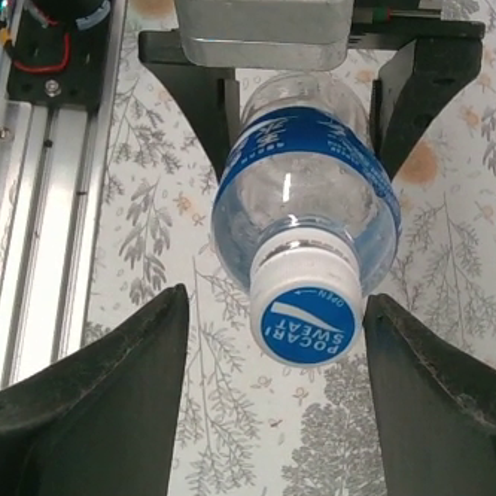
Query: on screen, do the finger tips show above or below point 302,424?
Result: above
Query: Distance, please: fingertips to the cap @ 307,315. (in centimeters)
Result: 0.8
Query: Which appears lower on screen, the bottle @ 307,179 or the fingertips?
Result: the fingertips
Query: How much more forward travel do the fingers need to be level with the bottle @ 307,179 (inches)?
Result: 1.7
